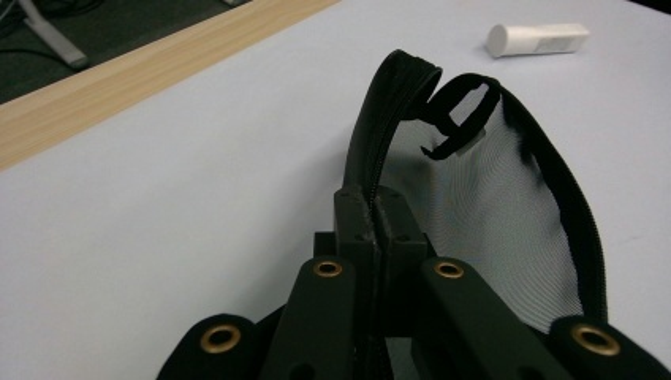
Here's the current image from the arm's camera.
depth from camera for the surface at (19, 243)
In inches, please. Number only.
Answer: 7.2
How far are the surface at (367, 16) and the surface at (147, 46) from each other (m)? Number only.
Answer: 0.212
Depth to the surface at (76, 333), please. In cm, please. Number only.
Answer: 15.8
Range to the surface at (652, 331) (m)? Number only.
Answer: 0.172
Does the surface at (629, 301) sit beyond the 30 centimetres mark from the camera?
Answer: Nope
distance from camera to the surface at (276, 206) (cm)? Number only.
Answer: 20.5
